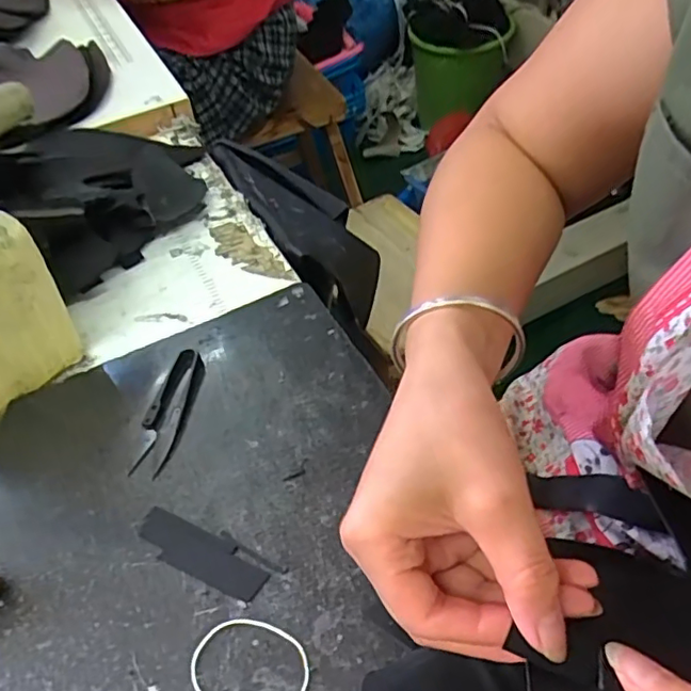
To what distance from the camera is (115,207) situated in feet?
1.76

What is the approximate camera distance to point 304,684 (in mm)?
285

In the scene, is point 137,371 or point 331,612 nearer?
point 331,612

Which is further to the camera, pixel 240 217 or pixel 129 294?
pixel 240 217

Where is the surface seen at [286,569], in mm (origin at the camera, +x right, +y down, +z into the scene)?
(-33, 126, 327)

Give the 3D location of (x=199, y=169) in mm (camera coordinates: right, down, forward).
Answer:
(-143, -167, 626)

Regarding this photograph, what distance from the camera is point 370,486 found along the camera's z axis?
22.1 cm

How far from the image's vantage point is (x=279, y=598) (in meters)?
0.32

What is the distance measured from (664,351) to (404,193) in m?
1.29

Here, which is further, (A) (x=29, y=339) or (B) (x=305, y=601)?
(A) (x=29, y=339)

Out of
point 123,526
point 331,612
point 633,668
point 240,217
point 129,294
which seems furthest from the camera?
point 240,217

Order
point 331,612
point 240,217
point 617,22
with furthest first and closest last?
point 240,217 → point 331,612 → point 617,22

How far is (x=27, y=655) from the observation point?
0.994 feet

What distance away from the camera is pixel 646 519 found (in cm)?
32.2

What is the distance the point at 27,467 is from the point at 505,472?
322mm

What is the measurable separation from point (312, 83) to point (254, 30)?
0.541 feet

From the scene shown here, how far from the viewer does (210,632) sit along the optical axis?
0.30 metres

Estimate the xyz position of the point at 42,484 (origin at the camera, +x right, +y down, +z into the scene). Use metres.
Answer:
(-0.194, 0.090, 0.378)

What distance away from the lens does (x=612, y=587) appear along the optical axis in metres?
0.30

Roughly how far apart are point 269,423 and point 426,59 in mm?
1563

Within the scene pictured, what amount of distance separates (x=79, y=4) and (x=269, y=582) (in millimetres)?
839

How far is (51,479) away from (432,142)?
136.5cm

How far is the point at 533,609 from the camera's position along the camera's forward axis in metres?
0.20
